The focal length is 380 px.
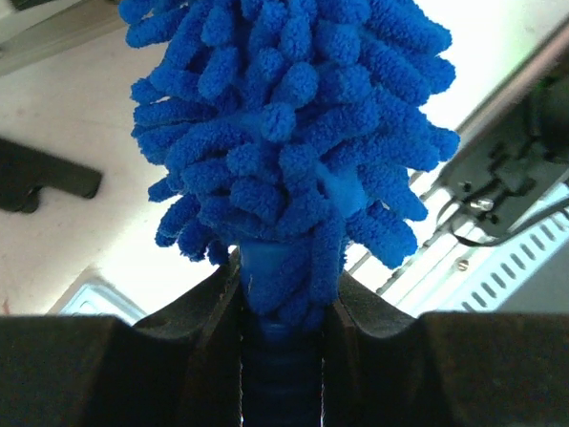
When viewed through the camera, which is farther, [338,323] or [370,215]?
[370,215]

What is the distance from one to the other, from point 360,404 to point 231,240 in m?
0.06

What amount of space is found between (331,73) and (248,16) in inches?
0.99

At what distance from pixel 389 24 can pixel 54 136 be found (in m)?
0.23

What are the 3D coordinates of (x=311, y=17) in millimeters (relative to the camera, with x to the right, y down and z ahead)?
(7, -47, 88)

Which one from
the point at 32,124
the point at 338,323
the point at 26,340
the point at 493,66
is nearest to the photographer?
the point at 26,340

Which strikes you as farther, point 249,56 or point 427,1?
point 427,1

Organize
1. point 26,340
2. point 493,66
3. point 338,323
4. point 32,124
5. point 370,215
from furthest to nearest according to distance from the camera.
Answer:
point 493,66, point 32,124, point 370,215, point 338,323, point 26,340

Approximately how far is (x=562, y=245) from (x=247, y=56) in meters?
0.32

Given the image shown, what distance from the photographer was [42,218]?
0.25m

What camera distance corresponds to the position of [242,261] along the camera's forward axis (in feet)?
0.35

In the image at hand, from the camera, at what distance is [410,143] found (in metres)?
0.10

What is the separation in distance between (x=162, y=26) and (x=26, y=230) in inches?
8.37

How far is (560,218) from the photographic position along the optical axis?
29.9cm

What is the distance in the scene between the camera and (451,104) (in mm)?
273

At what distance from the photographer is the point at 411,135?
9.4 cm

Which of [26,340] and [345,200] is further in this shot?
[345,200]

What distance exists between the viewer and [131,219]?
0.26 metres

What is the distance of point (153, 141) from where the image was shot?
10.7 cm

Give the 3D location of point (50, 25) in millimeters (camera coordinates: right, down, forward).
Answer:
(-138, -111, 217)

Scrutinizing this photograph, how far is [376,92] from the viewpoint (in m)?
0.09

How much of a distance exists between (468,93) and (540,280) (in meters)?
0.17

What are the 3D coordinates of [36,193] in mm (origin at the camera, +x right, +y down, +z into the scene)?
(-164, -13, 246)
